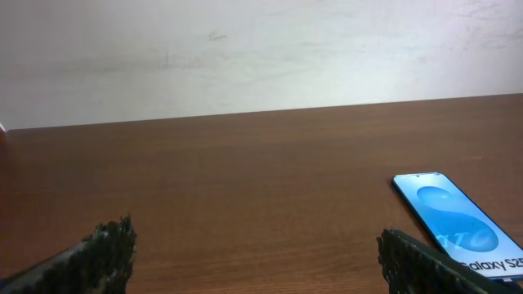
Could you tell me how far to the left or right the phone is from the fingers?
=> right by 22.4 cm
